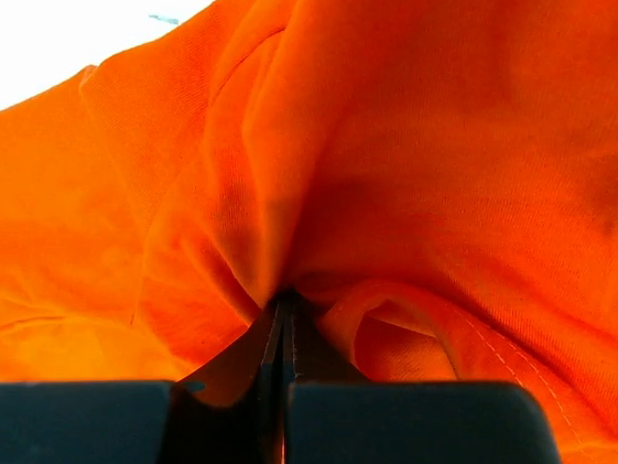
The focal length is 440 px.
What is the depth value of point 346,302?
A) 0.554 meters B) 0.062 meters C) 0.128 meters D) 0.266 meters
C
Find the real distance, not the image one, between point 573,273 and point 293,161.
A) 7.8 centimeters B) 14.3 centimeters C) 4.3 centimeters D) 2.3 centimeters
A
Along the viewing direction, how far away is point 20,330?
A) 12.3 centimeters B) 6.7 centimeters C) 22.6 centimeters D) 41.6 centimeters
C
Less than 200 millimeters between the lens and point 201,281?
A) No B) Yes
B
